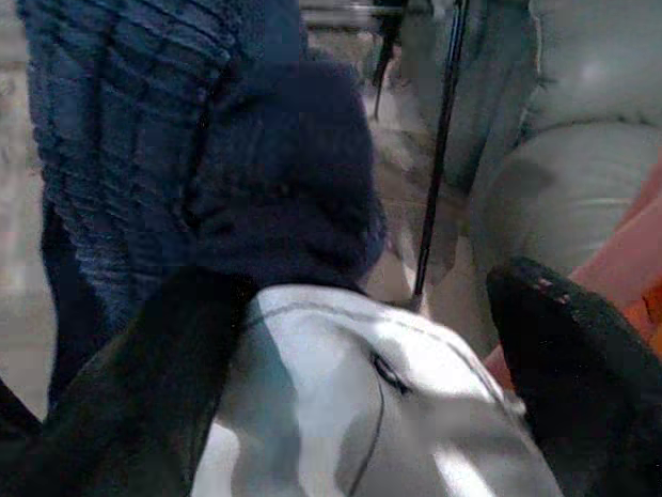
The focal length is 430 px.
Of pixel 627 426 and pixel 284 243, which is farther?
pixel 284 243

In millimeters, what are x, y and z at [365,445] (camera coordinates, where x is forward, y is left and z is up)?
(80, -6, -36)

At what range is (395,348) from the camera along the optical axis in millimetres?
83

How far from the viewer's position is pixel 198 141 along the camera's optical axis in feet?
0.31

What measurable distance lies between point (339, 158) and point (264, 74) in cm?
2.2

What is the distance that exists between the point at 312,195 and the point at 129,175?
41 mm

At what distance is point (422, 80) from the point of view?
87.3 centimetres

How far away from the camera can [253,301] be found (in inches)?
3.17

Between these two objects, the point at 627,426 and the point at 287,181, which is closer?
the point at 627,426

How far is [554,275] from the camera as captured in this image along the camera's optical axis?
0.277 feet

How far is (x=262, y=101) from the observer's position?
0.09 metres

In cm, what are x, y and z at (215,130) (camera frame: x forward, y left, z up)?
(8.9, 2.4, 2.5)

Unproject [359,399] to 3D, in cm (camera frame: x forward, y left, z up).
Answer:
(8.1, -0.5, -2.8)

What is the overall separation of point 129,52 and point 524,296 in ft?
0.30

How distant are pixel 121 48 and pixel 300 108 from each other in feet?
0.12

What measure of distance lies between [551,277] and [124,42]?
0.09m

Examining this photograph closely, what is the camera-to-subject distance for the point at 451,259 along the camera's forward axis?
818 mm

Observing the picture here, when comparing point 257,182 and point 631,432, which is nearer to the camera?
point 631,432

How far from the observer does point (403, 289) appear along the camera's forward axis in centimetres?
82.4

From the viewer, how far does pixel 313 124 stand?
8.6 cm

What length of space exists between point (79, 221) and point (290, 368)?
65 mm
